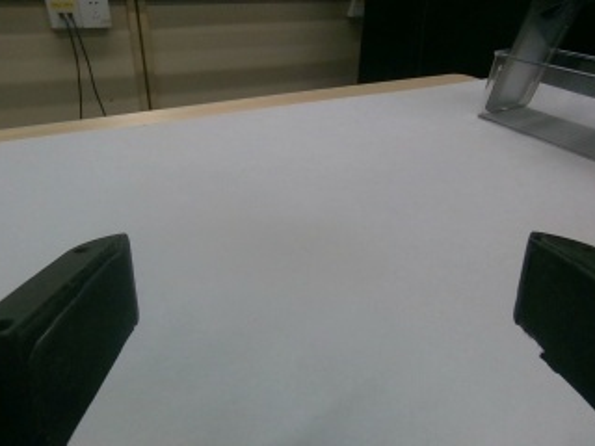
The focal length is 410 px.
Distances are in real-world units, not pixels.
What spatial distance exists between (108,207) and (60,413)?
0.771 feet

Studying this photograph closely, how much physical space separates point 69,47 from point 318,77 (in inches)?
39.87

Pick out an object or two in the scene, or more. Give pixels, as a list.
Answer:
- clear tray (582, 125)

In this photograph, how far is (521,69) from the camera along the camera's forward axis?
0.425m

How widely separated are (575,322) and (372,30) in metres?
1.477

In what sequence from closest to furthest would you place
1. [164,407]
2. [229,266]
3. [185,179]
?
[164,407] → [229,266] → [185,179]

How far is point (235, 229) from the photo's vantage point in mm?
265

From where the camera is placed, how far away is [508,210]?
0.308 m

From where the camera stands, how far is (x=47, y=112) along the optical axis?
1268 mm

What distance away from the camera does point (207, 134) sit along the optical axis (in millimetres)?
383

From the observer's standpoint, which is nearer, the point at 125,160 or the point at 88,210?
the point at 88,210

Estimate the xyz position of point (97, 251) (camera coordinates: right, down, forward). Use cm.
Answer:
(-4.0, 0.6, 8.0)

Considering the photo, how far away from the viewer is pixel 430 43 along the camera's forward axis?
1459 mm

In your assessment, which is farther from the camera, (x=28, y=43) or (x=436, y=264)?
(x=28, y=43)

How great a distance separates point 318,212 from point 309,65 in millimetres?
1632

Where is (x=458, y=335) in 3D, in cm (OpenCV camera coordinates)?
(8.0, 5.6, 20.4)

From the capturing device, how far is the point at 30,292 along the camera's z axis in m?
0.065

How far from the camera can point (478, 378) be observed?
7.23 inches
